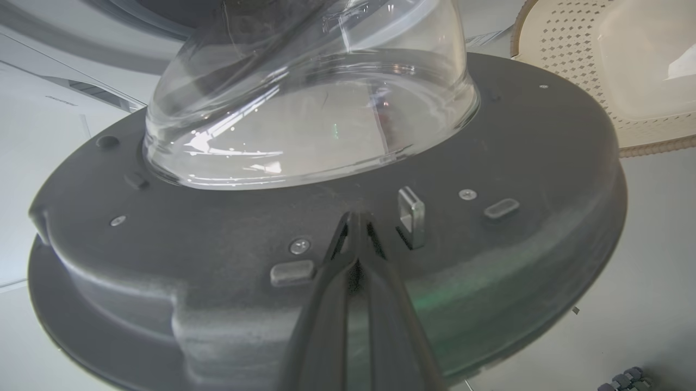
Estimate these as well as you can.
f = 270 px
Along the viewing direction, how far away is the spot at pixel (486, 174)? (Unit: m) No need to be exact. 0.14 meters
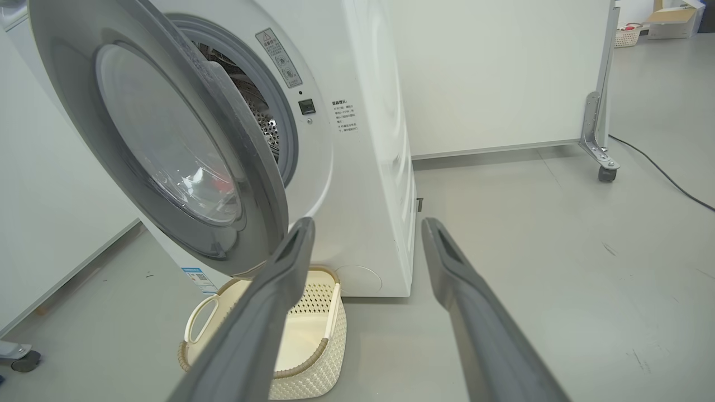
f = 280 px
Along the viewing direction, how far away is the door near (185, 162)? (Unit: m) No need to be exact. 0.49 meters
